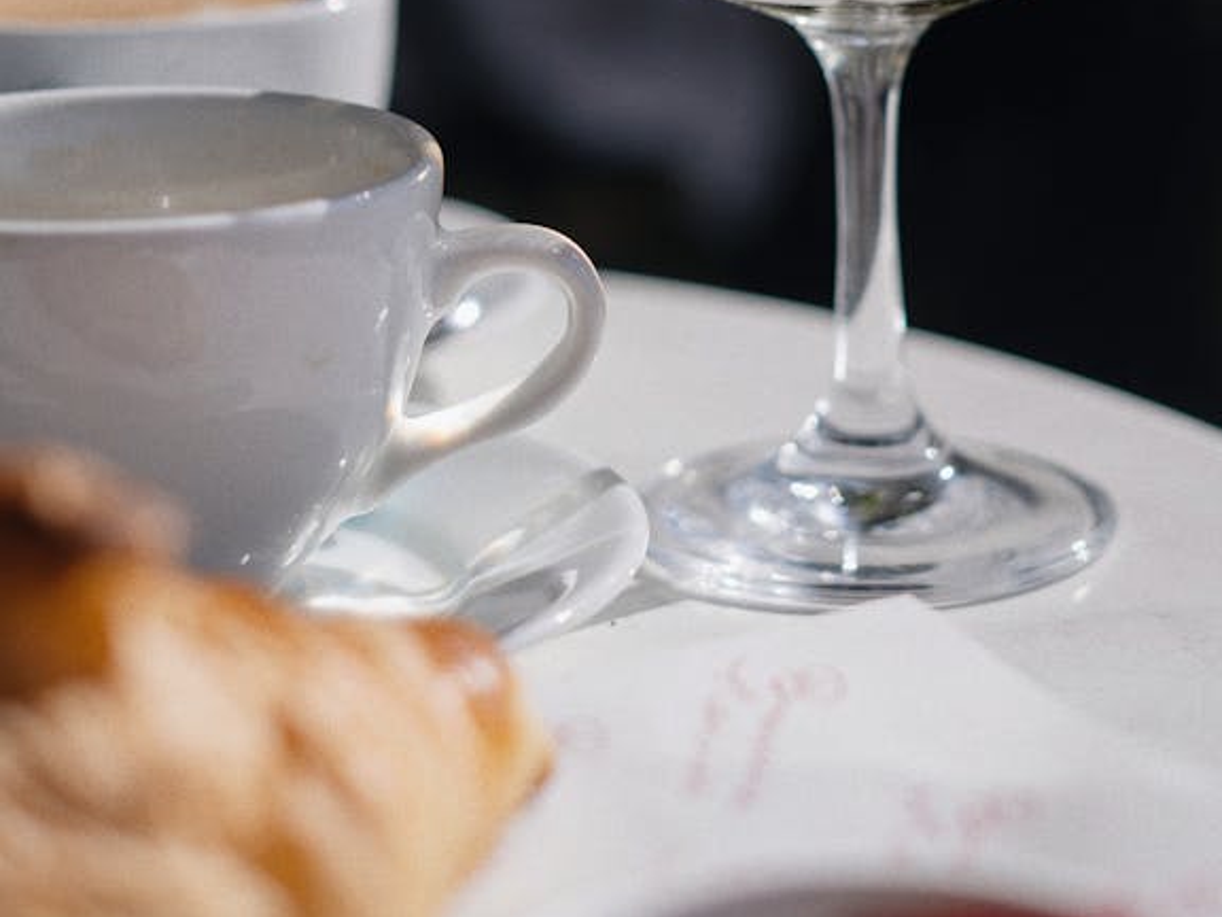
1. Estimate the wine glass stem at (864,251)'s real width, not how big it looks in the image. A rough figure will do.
About 1 centimeter.
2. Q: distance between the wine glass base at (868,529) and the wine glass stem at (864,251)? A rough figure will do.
approx 4 centimeters
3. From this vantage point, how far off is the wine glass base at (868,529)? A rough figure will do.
Approximately 61 centimeters.
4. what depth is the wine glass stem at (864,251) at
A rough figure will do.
Looks like 62 centimeters.
